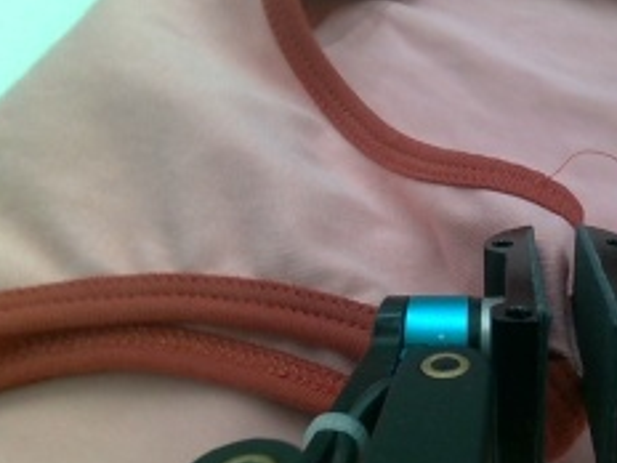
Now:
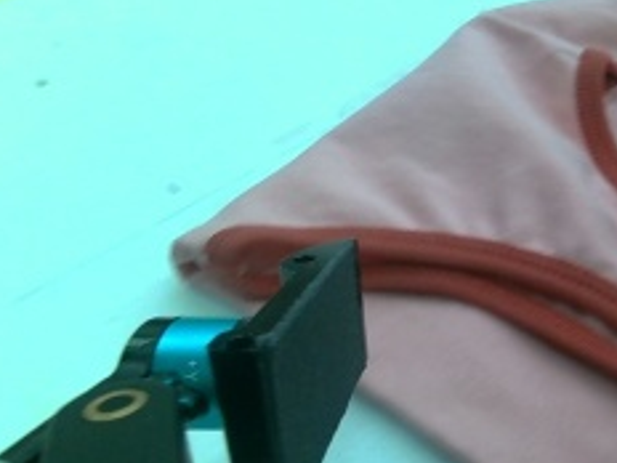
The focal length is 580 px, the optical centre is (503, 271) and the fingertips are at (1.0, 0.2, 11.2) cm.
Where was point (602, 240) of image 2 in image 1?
[315, 239]
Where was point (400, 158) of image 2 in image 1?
[11, 158]
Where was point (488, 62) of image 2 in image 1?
[153, 0]
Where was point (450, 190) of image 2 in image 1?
[96, 200]
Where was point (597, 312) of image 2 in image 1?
[326, 342]
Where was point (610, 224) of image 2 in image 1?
[341, 205]
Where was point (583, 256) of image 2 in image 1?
[292, 268]
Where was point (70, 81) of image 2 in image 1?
out of view
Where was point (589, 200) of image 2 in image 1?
[302, 181]
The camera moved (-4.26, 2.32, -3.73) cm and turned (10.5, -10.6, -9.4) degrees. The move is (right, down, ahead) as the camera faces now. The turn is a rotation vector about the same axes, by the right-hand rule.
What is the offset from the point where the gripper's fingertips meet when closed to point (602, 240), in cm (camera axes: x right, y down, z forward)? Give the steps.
Match in image 1: (315, 239)
Lens distortion: small
Corrected for the turn = (315, 239) rotated by (-10.5, 10.6, 9.4) degrees = (426, 324)
Parallax in x = 426 − 602 = -176 px
Pixels from centre = 426 − 503 = -77 px
Depth = (focal length × move right − pixels from centre × move ahead) ÷ parallax = (580 × (-4.26) − (-77) × (-3.73)) ÷ (-176) = (-2470.8 − 287.21) ÷ (-176) = -2758.01 ÷ (-176) = 15.7 cm
Right of the camera = (x − centre x) × depth ÷ focal length = (602 − 503) × 15.7 ÷ 580 = 2.7 cm
Down from the camera = (y − centre y) × depth ÷ focal length = (240 − 271) × 15.7 ÷ 580 = -0.8 cm
From the fingertips = (right, down, depth) − fingertips = (2.7, -0.8, 15.7) − (1.0, 0.2, 11.2) = (1.7, -1.0, 4.5) cm
Between the fingers? no
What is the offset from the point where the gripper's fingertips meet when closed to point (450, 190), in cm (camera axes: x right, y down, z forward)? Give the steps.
Match in image 1: (96, 200)
Lens distortion: small
Corrected for the turn = (96, 200) rotated by (-10.5, 10.6, 9.4) degrees = (250, 258)
Parallax in x = 250 − 450 = -200 px
Pixels from centre = 250 − 503 = -253 px
Depth = (focal length × move right − pixels from centre × move ahead) ÷ parallax = (580 × (-4.26) − (-253) × (-3.73)) ÷ (-200) = (-2470.8 − 943.69) ÷ (-200) = -3414.49 ÷ (-200) = 17.1 cm
Right of the camera = (x − centre x) × depth ÷ focal length = (450 − 503) × 17.1 ÷ 580 = -1.6 cm
Down from the camera = (y − centre y) × depth ÷ focal length = (190 − 271) × 17.1 ÷ 580 = -2.4 cm
From the fingertips = (right, down, depth) − fingertips = (-1.6, -2.4, 17.1) − (1.0, 0.2, 11.2) = (-2.6, -2.6, 5.9) cm
Between the fingers? no
